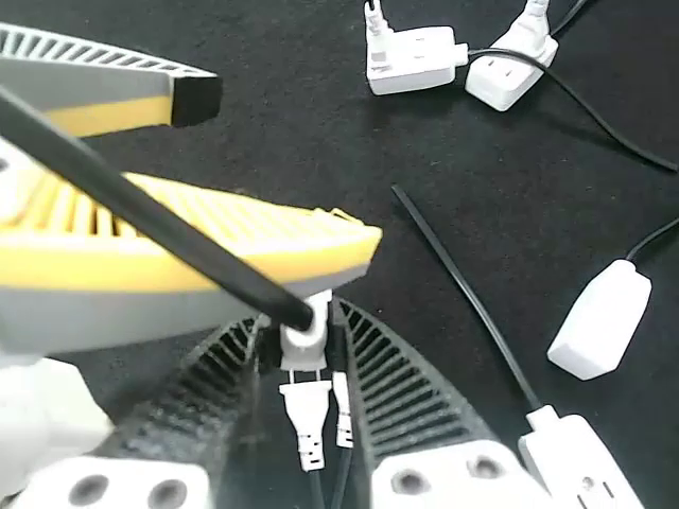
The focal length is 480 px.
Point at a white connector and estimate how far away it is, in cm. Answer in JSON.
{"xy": [418, 58], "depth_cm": 27.0}
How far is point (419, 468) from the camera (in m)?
0.08
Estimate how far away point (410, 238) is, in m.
0.26
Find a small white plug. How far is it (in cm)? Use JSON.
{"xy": [308, 403], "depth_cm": 22.6}
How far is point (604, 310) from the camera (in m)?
0.21
